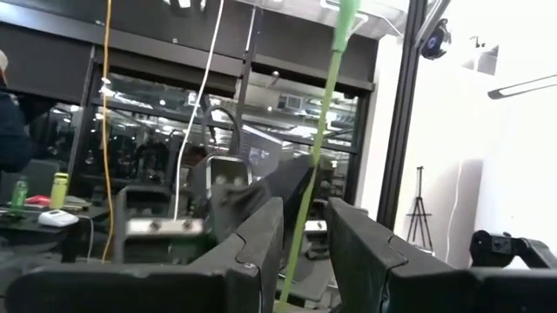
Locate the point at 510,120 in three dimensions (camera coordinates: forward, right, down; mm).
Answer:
(2845, 2339, -396)

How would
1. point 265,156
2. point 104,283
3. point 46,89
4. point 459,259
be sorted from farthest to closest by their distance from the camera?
point 459,259
point 46,89
point 265,156
point 104,283

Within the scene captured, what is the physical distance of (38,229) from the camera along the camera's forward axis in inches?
62.07

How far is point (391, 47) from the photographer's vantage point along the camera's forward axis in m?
3.476

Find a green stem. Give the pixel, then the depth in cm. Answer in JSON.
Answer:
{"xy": [303, 209], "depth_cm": 16.2}

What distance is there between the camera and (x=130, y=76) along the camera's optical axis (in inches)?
129.77

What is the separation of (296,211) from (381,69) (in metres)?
3.722

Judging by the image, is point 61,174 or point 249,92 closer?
point 61,174

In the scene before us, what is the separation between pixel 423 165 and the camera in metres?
3.473

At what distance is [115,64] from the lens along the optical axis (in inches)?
120.34

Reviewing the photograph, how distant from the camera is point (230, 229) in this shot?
181 mm

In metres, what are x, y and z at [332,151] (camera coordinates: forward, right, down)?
(3.613, 0.651, -0.096)

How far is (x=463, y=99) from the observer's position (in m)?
3.314

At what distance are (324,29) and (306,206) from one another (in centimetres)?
364.9

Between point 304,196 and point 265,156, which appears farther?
point 265,156

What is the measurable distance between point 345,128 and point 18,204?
3.174 metres

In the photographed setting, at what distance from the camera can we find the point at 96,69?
9.955ft

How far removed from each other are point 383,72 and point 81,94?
3.435 metres
